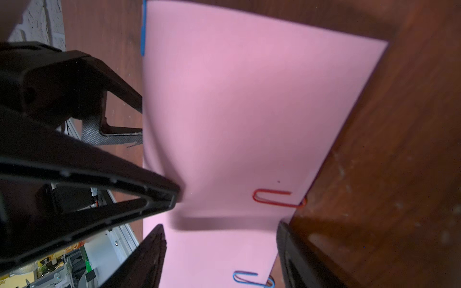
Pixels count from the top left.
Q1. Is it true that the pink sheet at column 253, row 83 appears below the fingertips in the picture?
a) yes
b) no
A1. b

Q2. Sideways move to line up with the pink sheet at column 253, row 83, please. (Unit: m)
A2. Right by 0.013 m.

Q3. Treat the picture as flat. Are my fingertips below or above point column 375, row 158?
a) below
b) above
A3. a

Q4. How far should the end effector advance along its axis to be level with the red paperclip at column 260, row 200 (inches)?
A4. 0.3 in.

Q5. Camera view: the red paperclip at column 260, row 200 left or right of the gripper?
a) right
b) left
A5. a

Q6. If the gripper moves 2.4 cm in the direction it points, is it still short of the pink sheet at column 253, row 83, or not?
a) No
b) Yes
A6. a

